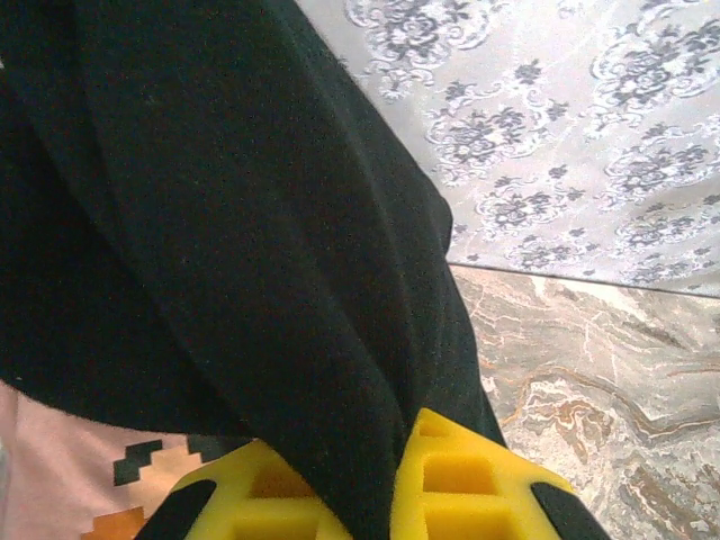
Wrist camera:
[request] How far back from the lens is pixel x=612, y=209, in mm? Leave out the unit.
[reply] 311
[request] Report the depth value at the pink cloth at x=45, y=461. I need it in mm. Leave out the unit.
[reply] 283
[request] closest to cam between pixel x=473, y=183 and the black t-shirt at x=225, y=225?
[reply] black t-shirt at x=225, y=225
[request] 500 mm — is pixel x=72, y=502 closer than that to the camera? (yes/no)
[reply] Yes.
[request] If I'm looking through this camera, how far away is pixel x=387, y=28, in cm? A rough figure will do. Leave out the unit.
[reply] 19
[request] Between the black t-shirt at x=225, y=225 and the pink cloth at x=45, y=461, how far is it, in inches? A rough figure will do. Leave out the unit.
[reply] 12
